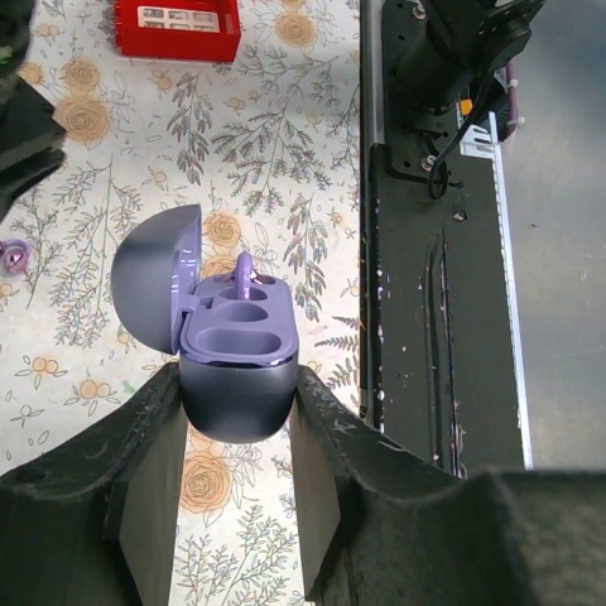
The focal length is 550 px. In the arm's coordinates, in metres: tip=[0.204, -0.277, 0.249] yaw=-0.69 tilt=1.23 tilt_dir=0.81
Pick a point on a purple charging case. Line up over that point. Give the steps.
Purple charging case: at (184, 314)
Going straight down, the gripper lands at: (237, 377)
Offset right in the picture ≈ -0.017 m
Offset up in the picture ≈ 0.008 m
Picture right, in the arm's axes = (cos(yaw), sin(yaw)) = (cos(-0.69), sin(-0.69)) = (0.771, -0.637)
Picture up, in the arm's axes = (-sin(yaw), cos(yaw)) = (0.637, 0.771)
Move = offset right · picture right + offset up · picture up = -0.017 · (0.771, -0.637) + 0.008 · (0.637, 0.771) = (-0.008, 0.017) m
Goal = tip + move = (0.204, -0.277) + (-0.008, 0.017) = (0.196, -0.260) m
Length of the move = √((-0.008)² + 0.017²) = 0.019 m
Lined up before moving (within 0.02 m)? 0.019 < 0.02, so yes
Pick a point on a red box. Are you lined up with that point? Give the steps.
Red box: at (147, 43)
Going straight down, the gripper lands at: (237, 377)
Offset right in the picture ≈ -0.037 m
Offset up in the picture ≈ 0.323 m
Picture right, in the arm's axes = (cos(yaw), sin(yaw)) = (cos(-0.69), sin(-0.69)) = (0.771, -0.637)
Picture up, in the arm's axes = (-sin(yaw), cos(yaw)) = (0.637, 0.771)
Move = offset right · picture right + offset up · picture up = -0.037 · (0.771, -0.637) + 0.323 · (0.637, 0.771) = (0.177, 0.273) m
Goal = tip + move = (0.204, -0.277) + (0.177, 0.273) = (0.381, -0.004) m
Length of the move = √(0.177² + 0.273²) = 0.325 m
Lined up (within 0.02 m)? 0.325 ≥ 0.02, so no
